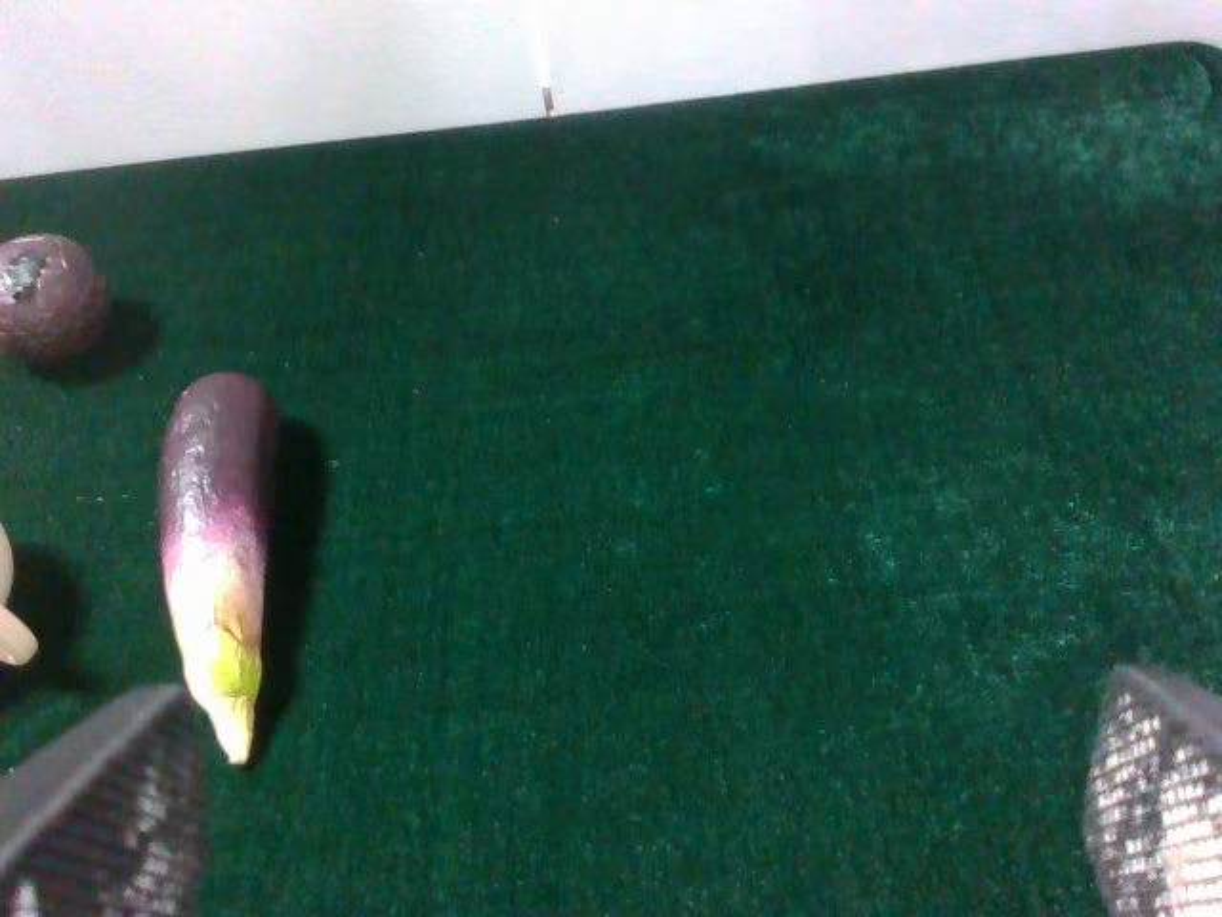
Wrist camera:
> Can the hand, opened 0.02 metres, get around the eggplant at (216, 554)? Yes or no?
no
